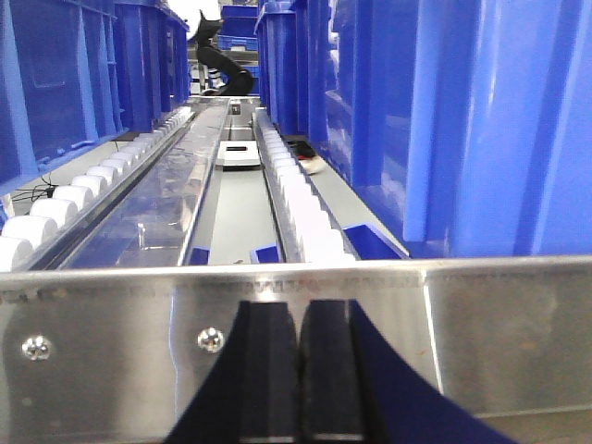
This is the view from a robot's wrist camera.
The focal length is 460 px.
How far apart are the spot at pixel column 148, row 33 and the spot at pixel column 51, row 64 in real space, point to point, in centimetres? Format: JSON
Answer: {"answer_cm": 26.6}
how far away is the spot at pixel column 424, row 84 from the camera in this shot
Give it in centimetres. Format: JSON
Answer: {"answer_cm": 19.1}
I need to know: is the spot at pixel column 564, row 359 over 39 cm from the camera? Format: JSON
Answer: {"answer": false}
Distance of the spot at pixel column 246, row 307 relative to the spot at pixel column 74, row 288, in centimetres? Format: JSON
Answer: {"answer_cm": 9.8}
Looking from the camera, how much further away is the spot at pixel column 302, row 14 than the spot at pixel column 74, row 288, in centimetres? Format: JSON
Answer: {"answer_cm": 34.3}
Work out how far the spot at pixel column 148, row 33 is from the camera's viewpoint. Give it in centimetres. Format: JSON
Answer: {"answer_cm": 61.2}
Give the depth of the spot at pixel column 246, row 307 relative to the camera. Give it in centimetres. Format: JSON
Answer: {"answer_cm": 10.0}
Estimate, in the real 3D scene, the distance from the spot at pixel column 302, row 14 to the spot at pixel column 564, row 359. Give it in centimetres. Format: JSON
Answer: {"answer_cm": 44.5}
